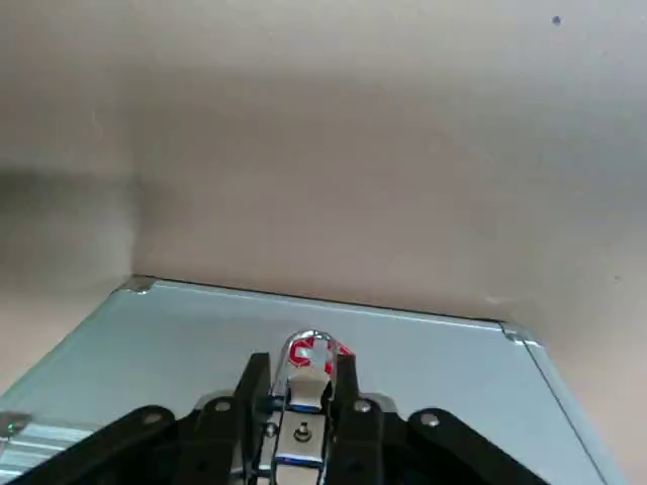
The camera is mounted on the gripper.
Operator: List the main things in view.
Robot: Gripper, pale panel with metal corners, plain wall, red markings.
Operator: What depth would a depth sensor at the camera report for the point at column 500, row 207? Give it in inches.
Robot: 8.1 inches or so.
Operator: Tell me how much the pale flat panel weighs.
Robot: Can't tell from the photo.
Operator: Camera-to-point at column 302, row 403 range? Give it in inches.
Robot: Depth: 5.6 inches.
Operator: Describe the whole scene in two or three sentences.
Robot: A black and silver gripper reaches in from the bottom of the view, over a pale, flat panel with metal pieces at its corners. Behind the panel is a plain beige-grey wall with soft shadows and a few small dark specks.
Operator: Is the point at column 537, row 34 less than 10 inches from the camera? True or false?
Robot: True
